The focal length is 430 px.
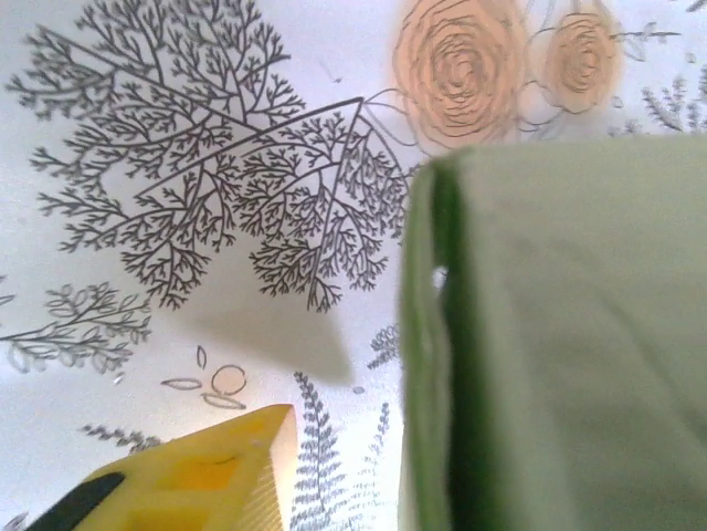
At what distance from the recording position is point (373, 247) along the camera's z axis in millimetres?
103

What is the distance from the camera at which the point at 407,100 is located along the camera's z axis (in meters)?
0.098

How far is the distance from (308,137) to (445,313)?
55mm

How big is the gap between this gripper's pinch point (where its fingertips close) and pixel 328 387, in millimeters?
16

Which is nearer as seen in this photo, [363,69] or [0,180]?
[0,180]

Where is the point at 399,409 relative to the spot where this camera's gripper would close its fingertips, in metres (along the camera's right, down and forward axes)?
(0.010, 0.005, 0.025)

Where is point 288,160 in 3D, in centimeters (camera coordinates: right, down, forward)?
(-1.4, -2.2, 9.0)

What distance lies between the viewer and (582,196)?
0.124 m

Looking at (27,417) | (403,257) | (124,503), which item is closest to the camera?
(124,503)

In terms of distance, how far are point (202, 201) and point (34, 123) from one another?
1.13 inches

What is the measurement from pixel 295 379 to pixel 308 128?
5.7 centimetres

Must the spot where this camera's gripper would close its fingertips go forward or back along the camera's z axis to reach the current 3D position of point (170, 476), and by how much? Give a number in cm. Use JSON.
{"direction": "back", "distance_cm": 2.9}

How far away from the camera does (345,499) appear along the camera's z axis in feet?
0.386

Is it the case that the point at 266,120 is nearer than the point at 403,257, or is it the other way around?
the point at 266,120

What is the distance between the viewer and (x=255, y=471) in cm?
6.4

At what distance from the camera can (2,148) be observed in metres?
0.069

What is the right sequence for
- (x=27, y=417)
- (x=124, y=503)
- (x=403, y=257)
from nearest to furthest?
(x=124, y=503) → (x=27, y=417) → (x=403, y=257)

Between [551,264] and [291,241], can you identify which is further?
[551,264]

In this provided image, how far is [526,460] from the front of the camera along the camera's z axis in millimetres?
71

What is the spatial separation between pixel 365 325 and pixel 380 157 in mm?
41

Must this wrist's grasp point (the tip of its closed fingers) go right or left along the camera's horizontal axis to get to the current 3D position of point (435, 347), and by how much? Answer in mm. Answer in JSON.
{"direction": "right", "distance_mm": 18}

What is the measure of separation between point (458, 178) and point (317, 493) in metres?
0.090

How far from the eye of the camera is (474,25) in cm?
10.2

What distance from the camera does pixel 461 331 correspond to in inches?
4.34

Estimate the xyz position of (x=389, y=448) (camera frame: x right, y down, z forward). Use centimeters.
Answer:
(0.9, 5.1, 12.0)

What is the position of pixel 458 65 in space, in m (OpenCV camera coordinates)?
(0.024, -0.048, 0.103)

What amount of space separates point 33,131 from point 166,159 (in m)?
0.020
